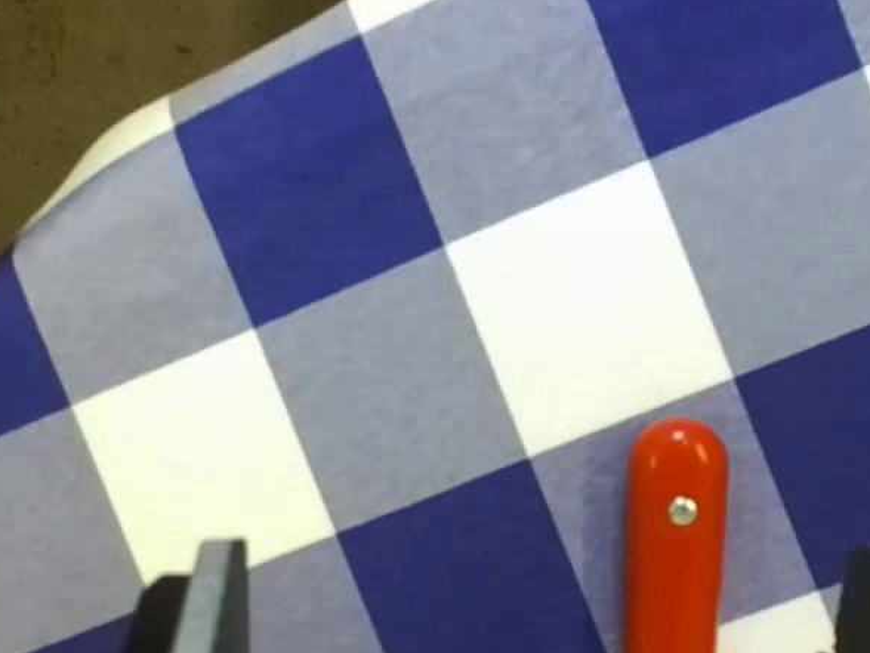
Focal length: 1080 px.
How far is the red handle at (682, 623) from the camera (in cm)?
18.8
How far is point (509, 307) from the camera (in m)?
0.207
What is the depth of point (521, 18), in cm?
20.2
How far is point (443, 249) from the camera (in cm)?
20.8
